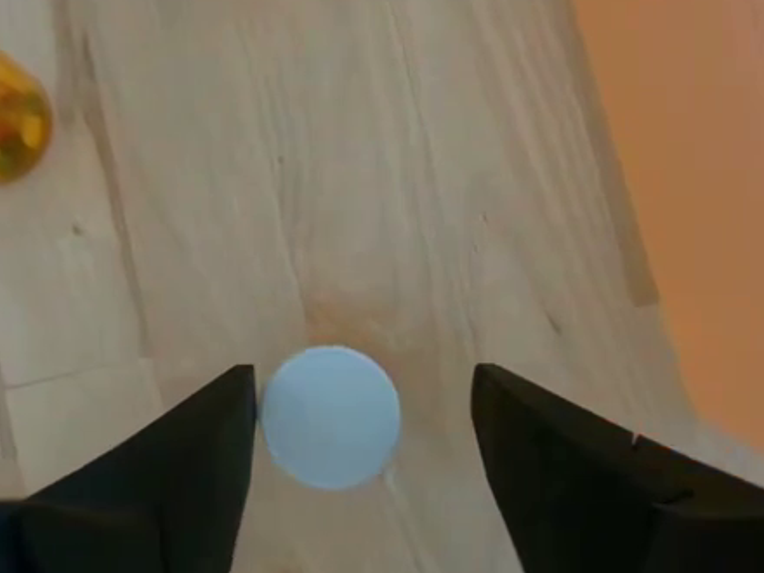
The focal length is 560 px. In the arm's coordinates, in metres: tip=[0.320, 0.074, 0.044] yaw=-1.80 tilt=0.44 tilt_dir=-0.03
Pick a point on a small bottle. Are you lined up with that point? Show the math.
Small bottle: at (332, 415)
Where the gripper would land: (362, 385)
Offset right in the image ≈ -0.006 m
Offset up in the image ≈ -0.005 m
Image right, in the arm's axes = (cos(yaw), sin(yaw)) = (cos(-1.80), sin(-1.80)) = (-0.227, -0.974)
Image up, in the arm's axes = (-sin(yaw), cos(yaw)) = (0.974, -0.227)
Move = offset right · image right + offset up · image up = -0.006 · (-0.227, -0.974) + (-0.005) · (0.974, -0.227) = (-0.004, 0.007) m
Target = tip + move = (0.320, 0.074) + (-0.004, 0.007) = (0.316, 0.081) m
Length of the move = √((-0.004)² + 0.007²) = 0.008 m
Lined up (within 0.02 m)? 0.008 < 0.02, so yes
